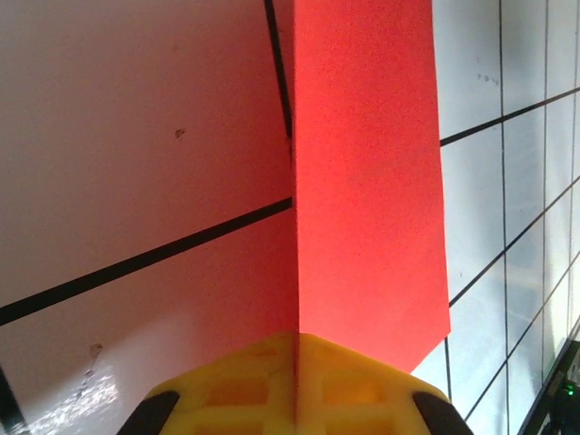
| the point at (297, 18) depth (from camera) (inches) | 5.1 |
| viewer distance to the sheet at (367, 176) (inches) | 6.4 |
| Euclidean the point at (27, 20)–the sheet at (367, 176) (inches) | 4.9 |
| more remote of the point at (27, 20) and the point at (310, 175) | point at (310, 175) |
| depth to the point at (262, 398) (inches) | 2.8 |
